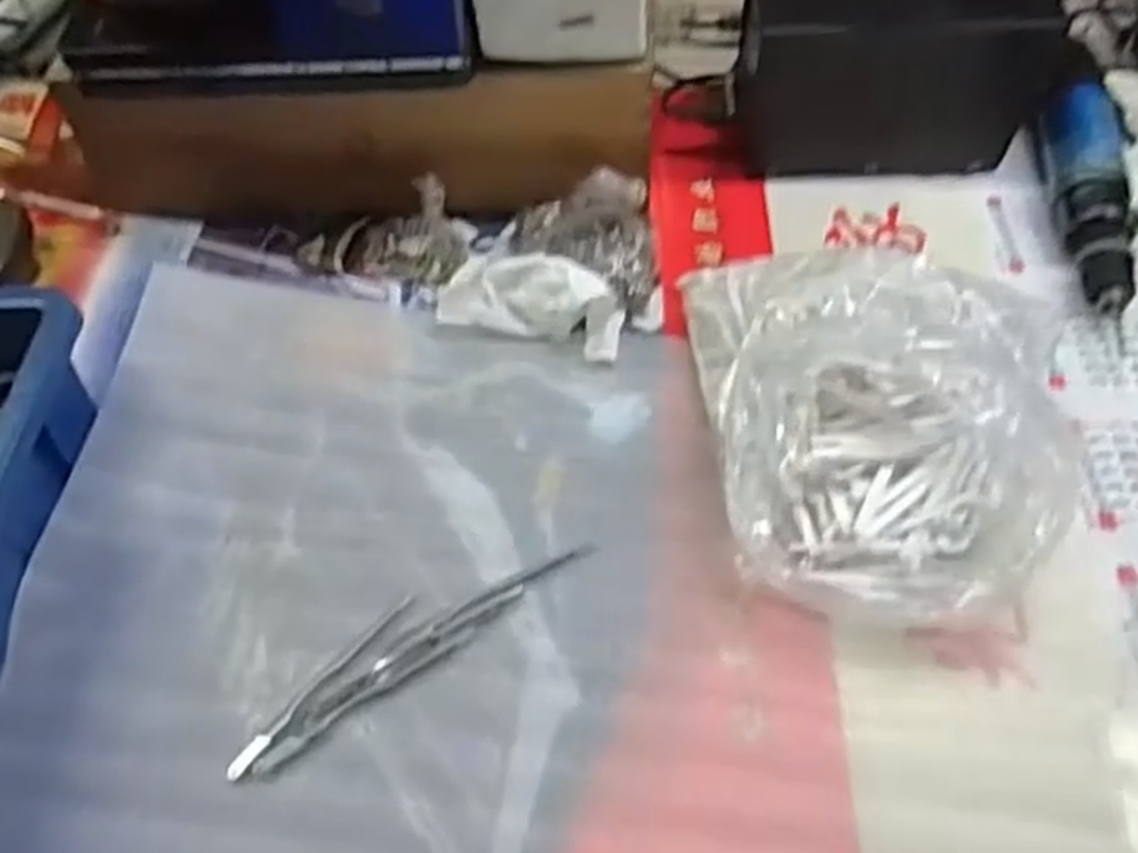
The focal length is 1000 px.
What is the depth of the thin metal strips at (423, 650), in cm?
43.3
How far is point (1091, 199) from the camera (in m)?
0.534
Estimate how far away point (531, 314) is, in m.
0.513
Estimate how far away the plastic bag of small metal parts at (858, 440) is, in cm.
45.1
